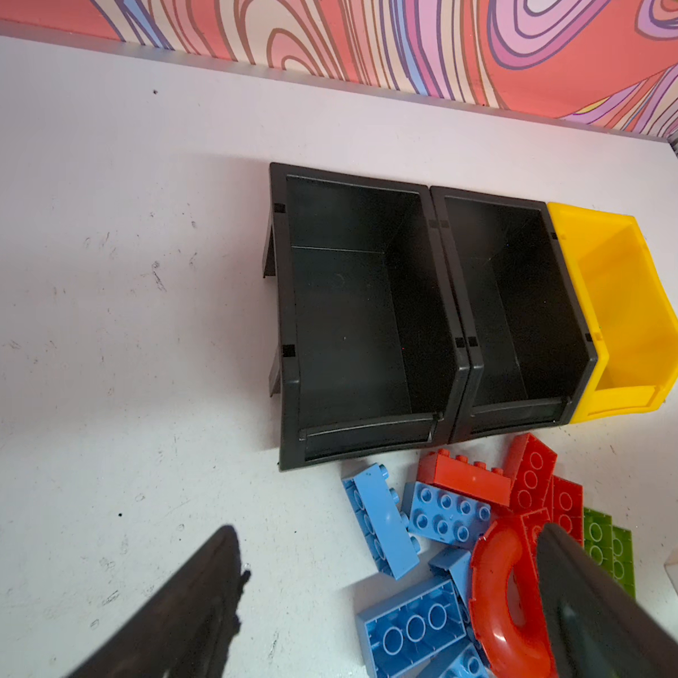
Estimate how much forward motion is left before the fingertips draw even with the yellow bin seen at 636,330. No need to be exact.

Approx. 29 centimeters

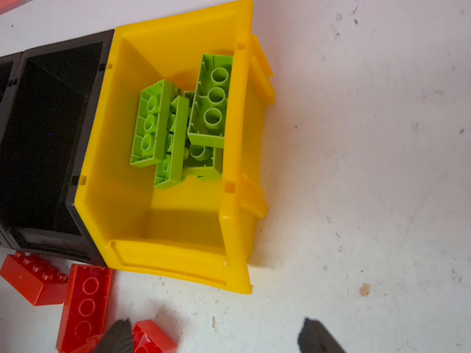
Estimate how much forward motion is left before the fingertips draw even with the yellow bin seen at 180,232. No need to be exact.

Approx. 15 centimeters

